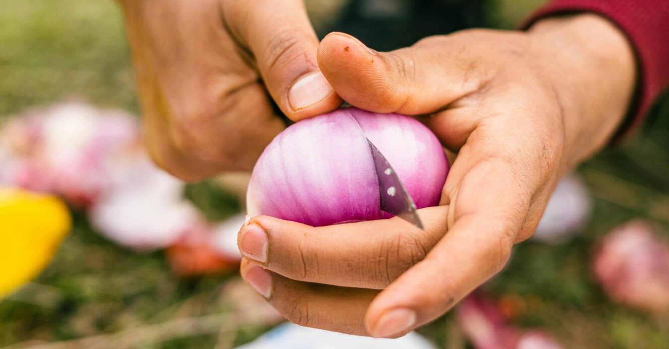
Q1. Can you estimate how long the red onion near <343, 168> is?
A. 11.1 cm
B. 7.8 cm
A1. B. 7.8 cm

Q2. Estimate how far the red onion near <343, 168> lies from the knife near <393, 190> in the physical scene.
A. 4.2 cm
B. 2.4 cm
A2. B. 2.4 cm

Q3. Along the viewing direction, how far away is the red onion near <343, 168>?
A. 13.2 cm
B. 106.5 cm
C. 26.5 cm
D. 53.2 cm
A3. C. 26.5 cm

